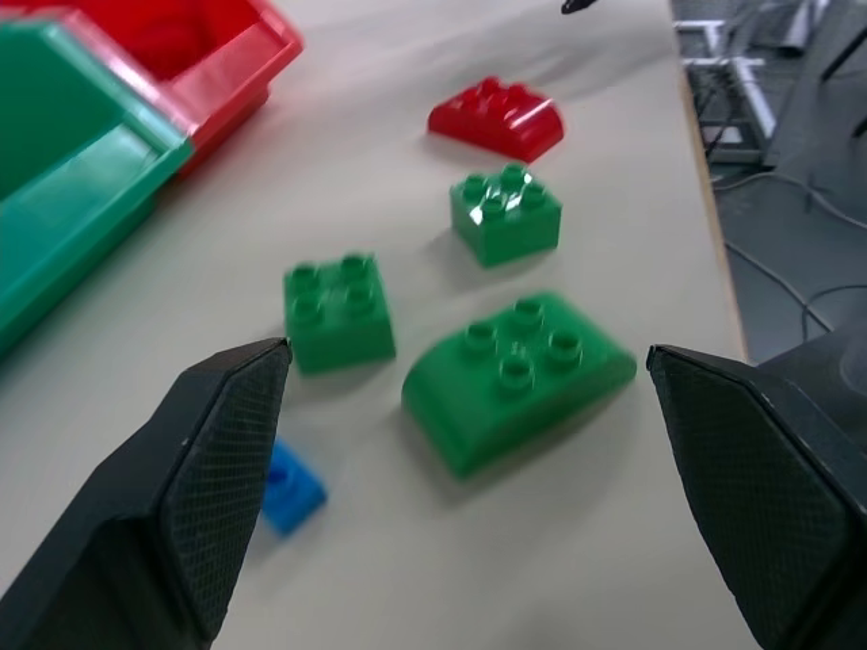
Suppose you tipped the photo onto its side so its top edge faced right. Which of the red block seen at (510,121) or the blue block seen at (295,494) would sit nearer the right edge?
The red block.
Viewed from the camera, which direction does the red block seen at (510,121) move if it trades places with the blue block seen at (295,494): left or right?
Left.
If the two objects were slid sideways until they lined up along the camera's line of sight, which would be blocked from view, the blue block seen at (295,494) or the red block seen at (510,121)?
The red block.
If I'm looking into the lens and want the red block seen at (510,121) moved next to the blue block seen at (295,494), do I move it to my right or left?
Right.
